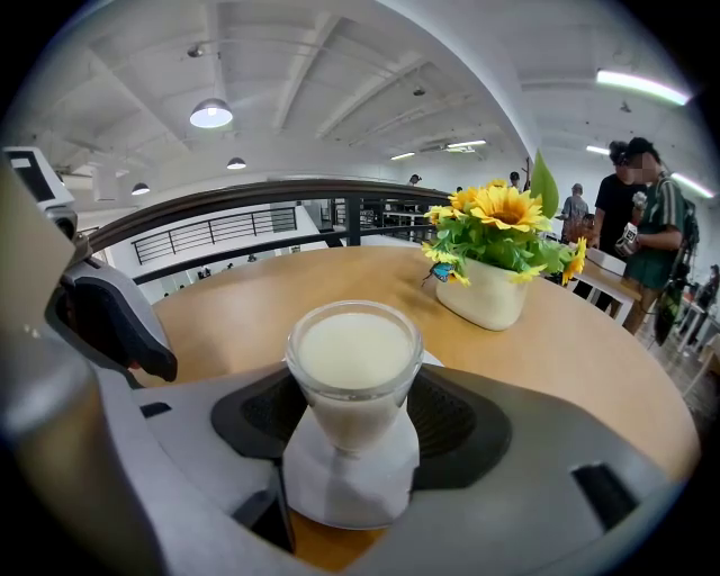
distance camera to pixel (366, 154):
533 cm.
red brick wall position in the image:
No red brick wall in this image.
